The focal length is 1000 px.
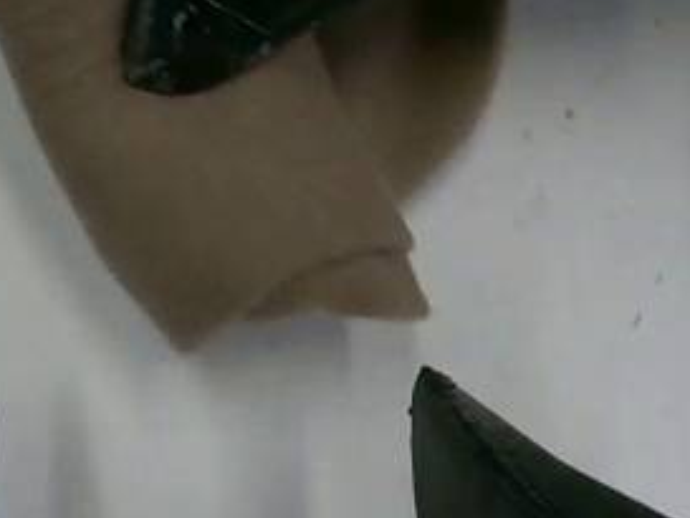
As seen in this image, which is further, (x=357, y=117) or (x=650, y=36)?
(x=650, y=36)

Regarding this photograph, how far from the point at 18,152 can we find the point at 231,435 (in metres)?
0.070

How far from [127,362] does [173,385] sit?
1.0 cm

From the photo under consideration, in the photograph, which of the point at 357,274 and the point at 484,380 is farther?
the point at 484,380

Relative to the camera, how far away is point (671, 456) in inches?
8.86

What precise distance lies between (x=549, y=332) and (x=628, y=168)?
3.8 cm

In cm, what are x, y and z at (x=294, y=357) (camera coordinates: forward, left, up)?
(20.2, 1.1, -2.0)

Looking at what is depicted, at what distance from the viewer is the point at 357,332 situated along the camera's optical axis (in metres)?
0.205

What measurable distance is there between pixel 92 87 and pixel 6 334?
0.195 ft

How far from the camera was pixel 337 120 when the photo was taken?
171mm

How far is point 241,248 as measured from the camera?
0.523 ft

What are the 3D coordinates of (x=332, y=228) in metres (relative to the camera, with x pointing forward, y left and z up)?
(0.164, 0.002, 0.005)

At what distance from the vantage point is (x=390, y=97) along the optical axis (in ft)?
0.641

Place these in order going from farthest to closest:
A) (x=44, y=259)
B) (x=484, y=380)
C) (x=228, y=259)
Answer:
(x=484, y=380), (x=44, y=259), (x=228, y=259)

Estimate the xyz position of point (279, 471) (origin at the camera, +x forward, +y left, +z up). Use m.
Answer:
(0.204, 0.014, -0.044)

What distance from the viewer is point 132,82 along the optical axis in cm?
15.5

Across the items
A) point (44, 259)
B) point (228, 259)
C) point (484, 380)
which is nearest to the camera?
point (228, 259)

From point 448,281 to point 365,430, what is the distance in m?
0.035

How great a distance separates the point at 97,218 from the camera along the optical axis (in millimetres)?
162

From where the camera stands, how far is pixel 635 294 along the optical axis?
0.719ft

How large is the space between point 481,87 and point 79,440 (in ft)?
0.350

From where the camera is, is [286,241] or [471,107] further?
[471,107]

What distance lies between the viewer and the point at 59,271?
189 mm
